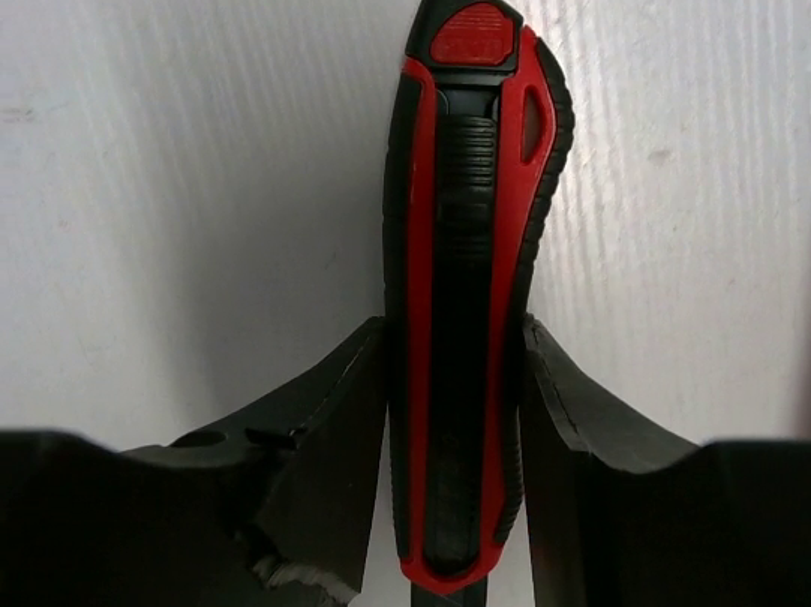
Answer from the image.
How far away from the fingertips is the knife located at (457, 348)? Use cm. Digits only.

2.0

